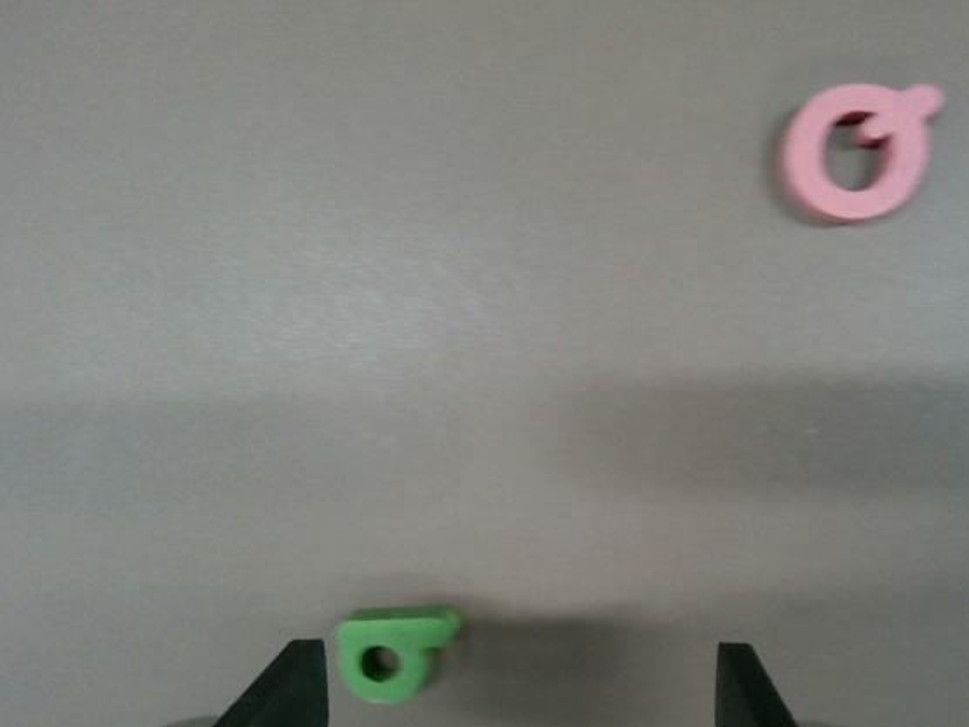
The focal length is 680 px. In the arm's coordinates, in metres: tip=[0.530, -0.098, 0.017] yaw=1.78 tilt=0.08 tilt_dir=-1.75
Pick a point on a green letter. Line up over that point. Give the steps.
Green letter: at (396, 651)
Where the gripper would land: (533, 643)
Gap right in the image ≈ -0.036 m
Gap up in the image ≈ 0.000 m
Image right, in the arm's axes = (cos(yaw), sin(yaw)) = (cos(1.78), sin(1.78)) = (-0.208, 0.978)
Image up, in the arm's axes = (-sin(yaw), cos(yaw)) = (-0.978, -0.208)
Move = gap right * image right + gap up * image up = -0.036 * (-0.208, 0.978) + 0.000 * (-0.978, -0.208) = (0.007, -0.035) m
Goal = tip + move = (0.530, -0.098) + (0.007, -0.035) = (0.537, -0.133) m
Length of the move = sqrt(0.007^2 + (-0.035)^2) = 0.036 m
Already lined up (within 0.02 m)? 0.036 >= 0.02, so no
